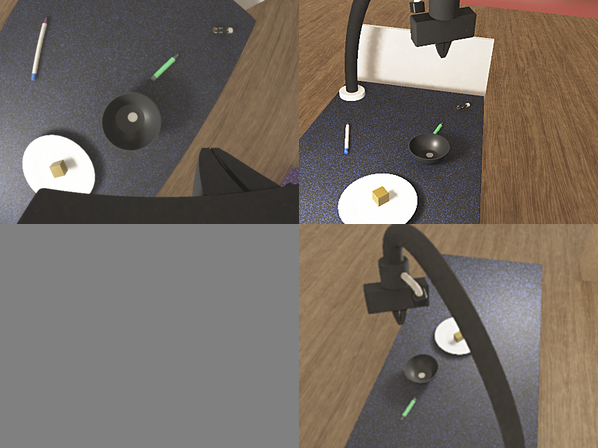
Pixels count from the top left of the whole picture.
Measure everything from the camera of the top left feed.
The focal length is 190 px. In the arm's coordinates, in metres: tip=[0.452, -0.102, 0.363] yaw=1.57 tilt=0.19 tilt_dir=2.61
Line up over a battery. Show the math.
Battery: pixel (223, 30)
Going straight down, the gripper lands at: (146, 106)
Offset right in the image ~ 0.172 m
Offset up in the image ~ 0.185 m
Image right, in the arm's axes = (cos(yaw), sin(yaw)) = (cos(1.57), sin(1.57)) = (0.001, 1.000)
Image up, in the arm's axes = (-sin(yaw), cos(yaw)) = (-1.000, 0.001)
Move = offset right * image right + offset up * image up = 0.172 * (0.001, 1.000) + 0.185 * (-1.000, 0.001) = (-0.185, 0.172) m
Goal = tip + move = (0.452, -0.102) + (-0.185, 0.172) = (0.267, 0.070) m
Length of the move = sqrt((-0.185)**2 + 0.172**2) = 0.253 m
Lined up before the move (within 0.02 m)? 0.253 >= 0.02, so no
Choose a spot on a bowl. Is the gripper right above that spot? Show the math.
Bowl: pixel (127, 129)
Going straight down, the gripper lands at: (146, 106)
Offset right in the image ~ -0.039 m
Offset up in the image ~ -0.051 m
Image right, in the arm's axes = (cos(yaw), sin(yaw)) = (cos(1.57), sin(1.57)) = (0.001, 1.000)
Image up, in the arm's axes = (-sin(yaw), cos(yaw)) = (-1.000, 0.001)
Move = offset right * image right + offset up * image up = -0.039 * (0.001, 1.000) + (-0.051) * (-1.000, 0.001) = (0.051, -0.039) m
Goal = tip + move = (0.452, -0.102) + (0.051, -0.039) = (0.503, -0.141) m
Length of the move = sqrt(0.051**2 + (-0.039)**2) = 0.064 m
Lined up (within 0.02 m)? 0.064 >= 0.02, so no
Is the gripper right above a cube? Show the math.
Cube: pixel (58, 169)
Going straight down, the gripper lands at: (146, 106)
Offset right in the image ~ -0.190 m
Offset up in the image ~ -0.136 m
Image right, in the arm's axes = (cos(yaw), sin(yaw)) = (cos(1.57), sin(1.57)) = (0.001, 1.000)
Image up, in the arm's axes = (-sin(yaw), cos(yaw)) = (-1.000, 0.001)
Move = offset right * image right + offset up * image up = -0.190 * (0.001, 1.000) + (-0.136) * (-1.000, 0.001) = (0.136, -0.190) m
Goal = tip + move = (0.452, -0.102) + (0.136, -0.190) = (0.588, -0.292) m
Length of the move = sqrt(0.136**2 + (-0.190)**2) = 0.234 m
Lined up (within 0.02 m)? 0.234 >= 0.02, so no
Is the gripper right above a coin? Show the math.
Coin: pixel (132, 117)
Going straight down, the gripper lands at: (146, 106)
Offset right in the image ~ -0.028 m
Offset up in the image ~ -0.024 m
Image right, in the arm's axes = (cos(yaw), sin(yaw)) = (cos(1.57), sin(1.57)) = (0.001, 1.000)
Image up, in the arm's axes = (-sin(yaw), cos(yaw)) = (-1.000, 0.001)
Move = offset right * image right + offset up * image up = -0.028 * (0.001, 1.000) + (-0.024) * (-1.000, 0.001) = (0.024, -0.028) m
Goal = tip + move = (0.452, -0.102) + (0.024, -0.028) = (0.476, -0.130) m
Length of the move = sqrt(0.024**2 + (-0.028)**2) = 0.037 m
Lined up (within 0.02 m)? 0.037 >= 0.02, so no
